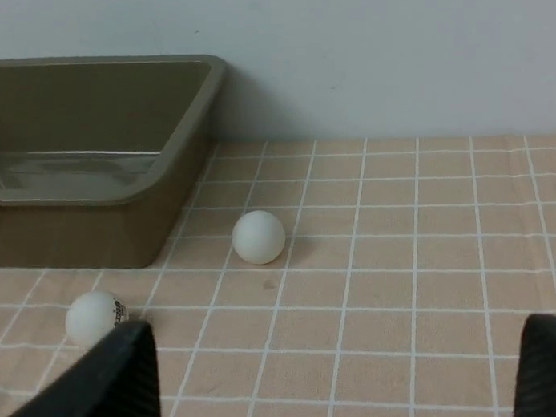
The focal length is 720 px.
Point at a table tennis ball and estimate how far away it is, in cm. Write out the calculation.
Location: (259, 233)
Opposite edges: (258, 211), (258, 264)
Size in pixels = 264 - 211 = 53 px
True size ~ 3.9 cm
Distance = focal length * true size / size in pixels = 720 * 3.9 / 53 = 53.0 cm
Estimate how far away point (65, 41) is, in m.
0.679
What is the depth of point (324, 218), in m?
0.587
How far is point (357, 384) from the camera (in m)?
0.446
